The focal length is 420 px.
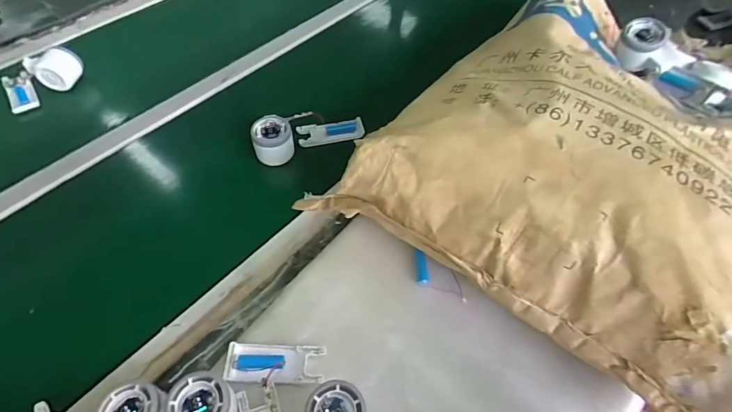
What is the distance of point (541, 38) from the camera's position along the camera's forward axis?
1.608ft

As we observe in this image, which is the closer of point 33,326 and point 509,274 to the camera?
point 509,274

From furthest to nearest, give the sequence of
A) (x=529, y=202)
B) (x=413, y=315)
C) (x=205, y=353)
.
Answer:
(x=413, y=315)
(x=205, y=353)
(x=529, y=202)

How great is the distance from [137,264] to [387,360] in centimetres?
54.5

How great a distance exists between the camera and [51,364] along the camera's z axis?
0.683 meters

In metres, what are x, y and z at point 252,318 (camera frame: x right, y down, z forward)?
(-0.133, 0.132, 0.492)

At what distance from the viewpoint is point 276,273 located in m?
0.528

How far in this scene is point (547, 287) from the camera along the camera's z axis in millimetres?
395

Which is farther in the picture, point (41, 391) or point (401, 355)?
point (41, 391)

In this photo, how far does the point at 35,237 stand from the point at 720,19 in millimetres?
1352

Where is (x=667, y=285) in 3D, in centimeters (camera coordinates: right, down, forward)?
(24.6, 6.5, 34.3)

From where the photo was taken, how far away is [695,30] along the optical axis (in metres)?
0.860

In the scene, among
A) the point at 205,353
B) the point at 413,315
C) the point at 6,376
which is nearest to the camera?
the point at 205,353

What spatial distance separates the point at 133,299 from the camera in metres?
0.769

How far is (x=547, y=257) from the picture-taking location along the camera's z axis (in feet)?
1.249

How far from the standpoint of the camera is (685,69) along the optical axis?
0.636 meters

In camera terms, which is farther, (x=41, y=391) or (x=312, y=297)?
(x=41, y=391)

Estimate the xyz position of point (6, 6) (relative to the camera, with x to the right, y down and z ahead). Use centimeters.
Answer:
(-75.8, -42.0, 88.7)

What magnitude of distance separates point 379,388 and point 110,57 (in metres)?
0.880

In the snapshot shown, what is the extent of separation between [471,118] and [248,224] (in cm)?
54.3

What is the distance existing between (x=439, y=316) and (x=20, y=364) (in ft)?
2.154

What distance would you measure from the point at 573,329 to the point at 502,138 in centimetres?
19.3

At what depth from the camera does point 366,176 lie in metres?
0.452
